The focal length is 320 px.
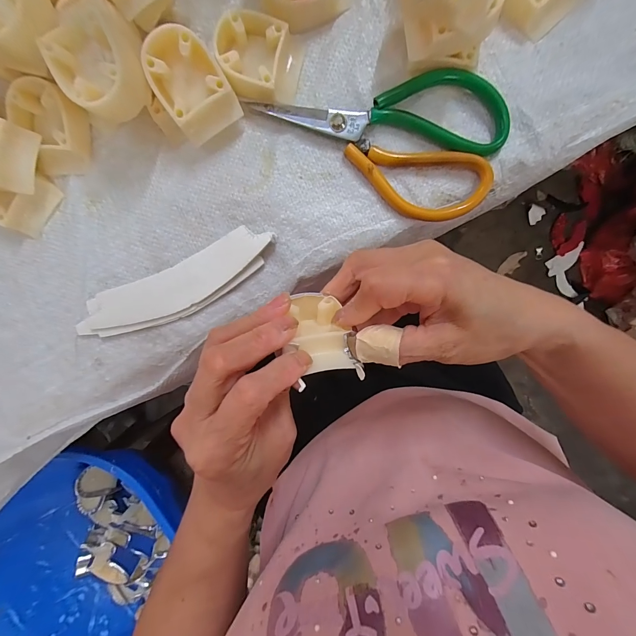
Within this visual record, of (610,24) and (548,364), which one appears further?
(610,24)

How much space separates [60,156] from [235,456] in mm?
264

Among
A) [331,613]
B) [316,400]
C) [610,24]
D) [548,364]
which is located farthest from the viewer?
[316,400]

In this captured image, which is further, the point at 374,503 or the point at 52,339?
the point at 52,339

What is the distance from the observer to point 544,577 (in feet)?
0.478

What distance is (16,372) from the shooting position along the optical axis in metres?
0.265

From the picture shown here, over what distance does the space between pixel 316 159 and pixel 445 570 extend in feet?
0.905

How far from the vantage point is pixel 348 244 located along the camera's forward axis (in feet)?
0.830

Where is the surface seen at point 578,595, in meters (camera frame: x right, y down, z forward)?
(0.112, 0.119, 0.137)

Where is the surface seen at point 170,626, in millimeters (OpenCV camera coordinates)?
(-96, 200, 208)

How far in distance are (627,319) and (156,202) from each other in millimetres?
1078

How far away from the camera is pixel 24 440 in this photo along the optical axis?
0.898ft

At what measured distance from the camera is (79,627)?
1.891 feet

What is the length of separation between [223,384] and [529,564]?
0.554 ft

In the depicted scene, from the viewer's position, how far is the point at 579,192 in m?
0.897

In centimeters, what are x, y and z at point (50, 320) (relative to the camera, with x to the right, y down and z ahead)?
(-21.9, 0.2, 26.2)

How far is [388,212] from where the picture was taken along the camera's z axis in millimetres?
251

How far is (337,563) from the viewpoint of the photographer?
18.2 cm

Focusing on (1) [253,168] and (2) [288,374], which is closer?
(2) [288,374]

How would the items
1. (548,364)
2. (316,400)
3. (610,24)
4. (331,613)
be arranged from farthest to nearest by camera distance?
1. (316,400)
2. (610,24)
3. (548,364)
4. (331,613)

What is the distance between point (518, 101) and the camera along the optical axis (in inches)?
9.40

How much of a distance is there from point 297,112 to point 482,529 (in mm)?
291

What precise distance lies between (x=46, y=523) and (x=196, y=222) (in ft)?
2.146
